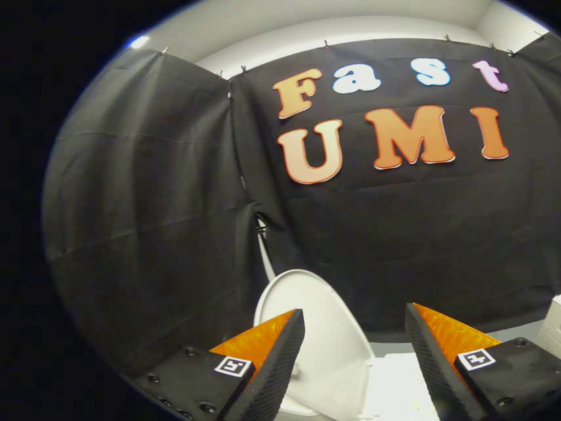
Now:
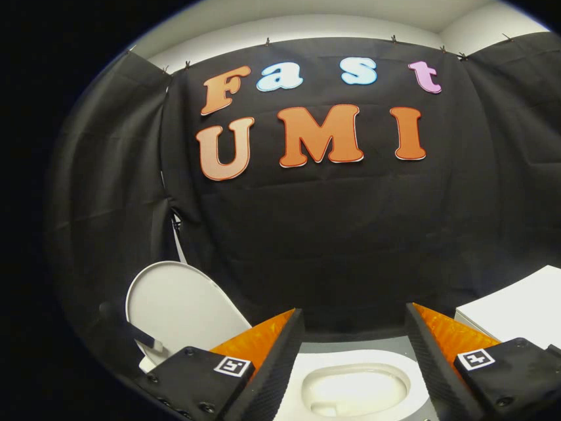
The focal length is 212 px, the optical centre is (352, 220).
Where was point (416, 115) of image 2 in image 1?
[494, 115]
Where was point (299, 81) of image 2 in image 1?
[377, 82]
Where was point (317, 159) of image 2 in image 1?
[411, 161]
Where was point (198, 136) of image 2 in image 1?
[280, 139]
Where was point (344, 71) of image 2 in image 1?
[417, 73]
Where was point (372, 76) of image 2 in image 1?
[445, 77]
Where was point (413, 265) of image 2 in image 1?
[501, 262]
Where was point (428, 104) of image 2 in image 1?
[501, 103]
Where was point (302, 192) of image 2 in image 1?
[400, 194]
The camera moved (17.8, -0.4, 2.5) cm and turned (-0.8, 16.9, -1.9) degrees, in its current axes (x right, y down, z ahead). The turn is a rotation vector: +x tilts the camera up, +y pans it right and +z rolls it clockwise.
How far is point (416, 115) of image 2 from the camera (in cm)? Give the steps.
In image 1: (494, 115)
Lens distortion: too large to triangulate
Depth by eye: about 95.1 cm
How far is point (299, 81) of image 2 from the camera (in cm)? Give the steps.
In image 1: (377, 82)
Lens distortion: too large to triangulate
Depth by eye: about 83.4 cm
